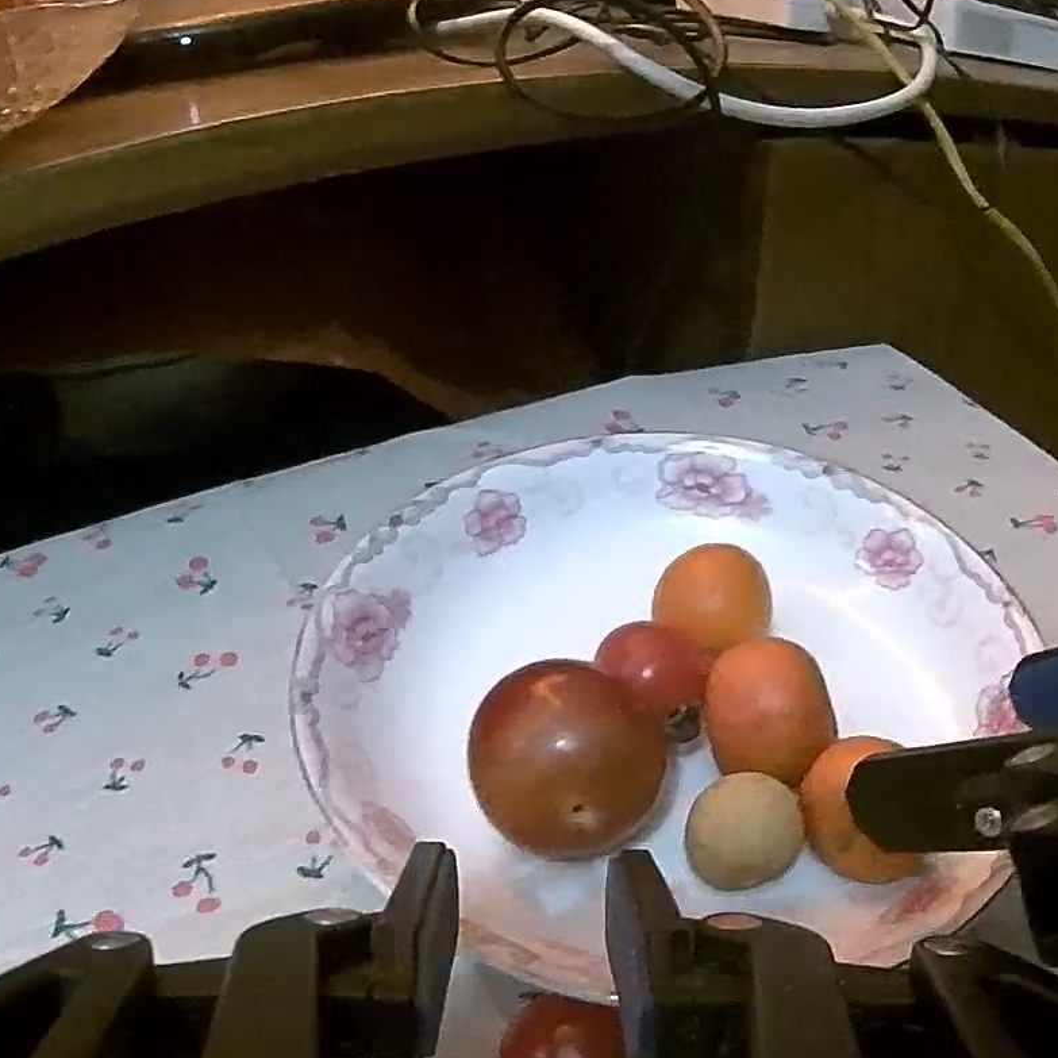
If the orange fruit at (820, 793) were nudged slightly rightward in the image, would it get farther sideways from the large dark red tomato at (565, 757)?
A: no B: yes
B
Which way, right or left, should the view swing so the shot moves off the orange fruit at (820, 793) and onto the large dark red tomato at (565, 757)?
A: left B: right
A
